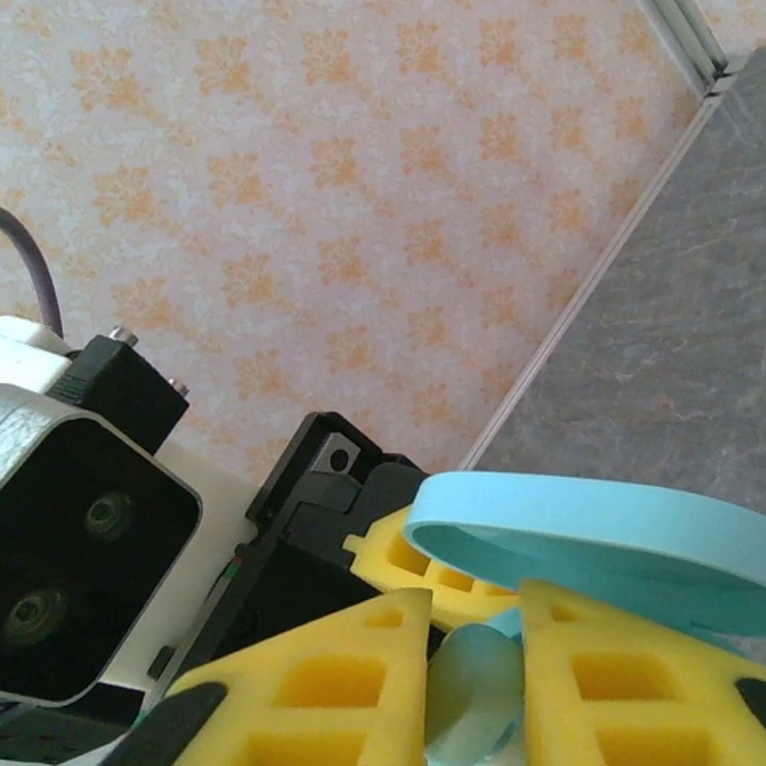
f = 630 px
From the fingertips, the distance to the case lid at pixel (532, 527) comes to 25 mm.
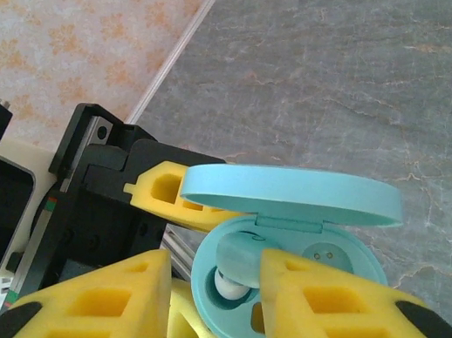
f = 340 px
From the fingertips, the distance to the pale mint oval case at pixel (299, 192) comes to 34 mm.
